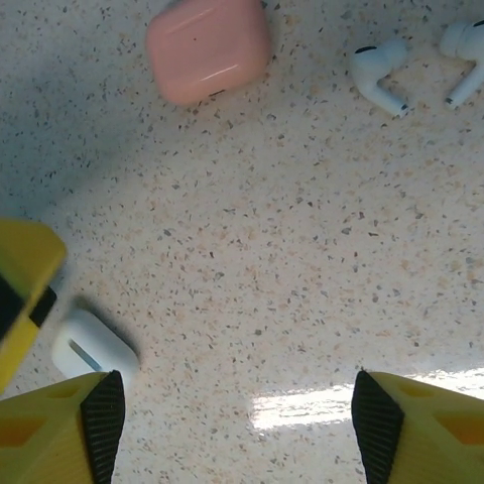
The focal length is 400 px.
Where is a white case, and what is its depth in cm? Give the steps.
Position in the image: (93, 352)
Endpoints: (56, 334), (135, 373)
Apparent size = √((135 − 56)² + (373 − 334)²) = 88 px
True size ≈ 5.8 cm
Depth = focal length × true size ÷ apparent size = 400 × 5.8 ÷ 88 = 26.4 cm
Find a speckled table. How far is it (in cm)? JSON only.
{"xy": [312, 252], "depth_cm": 19.3}
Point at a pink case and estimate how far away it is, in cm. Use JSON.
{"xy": [208, 45], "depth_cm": 17.6}
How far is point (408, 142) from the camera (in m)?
0.169
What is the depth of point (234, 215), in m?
0.206
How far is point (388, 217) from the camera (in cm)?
17.7
